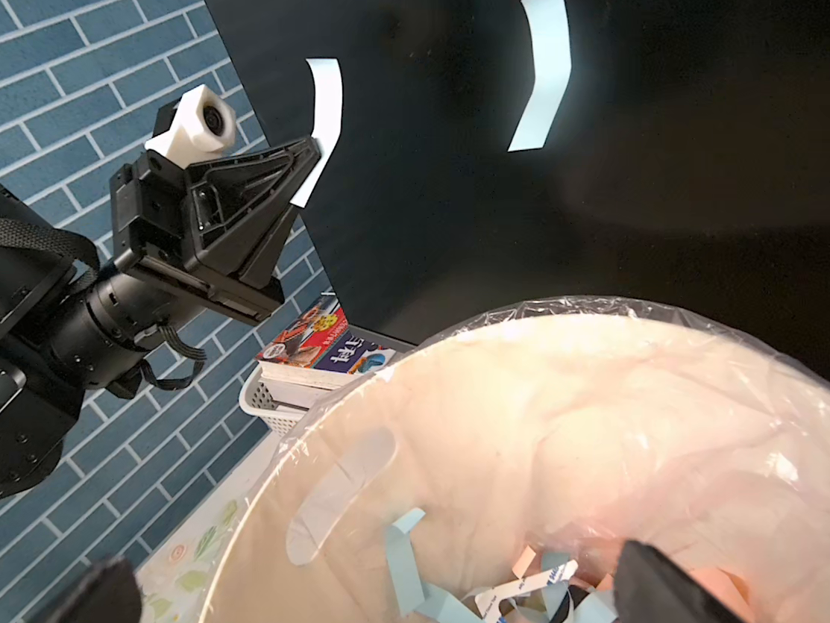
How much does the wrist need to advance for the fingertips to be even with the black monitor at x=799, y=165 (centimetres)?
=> ~14.2 cm
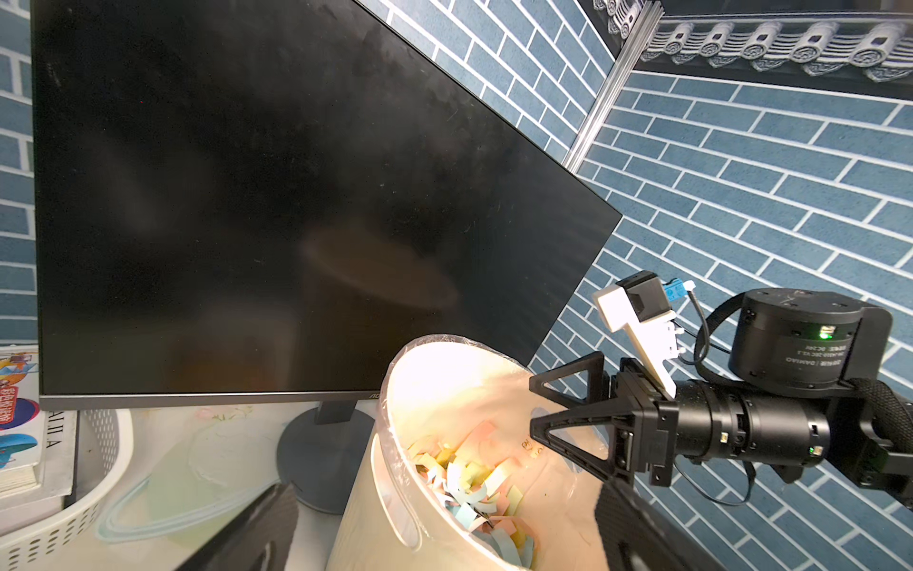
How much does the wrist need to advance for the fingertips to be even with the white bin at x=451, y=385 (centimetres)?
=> ~26.0 cm
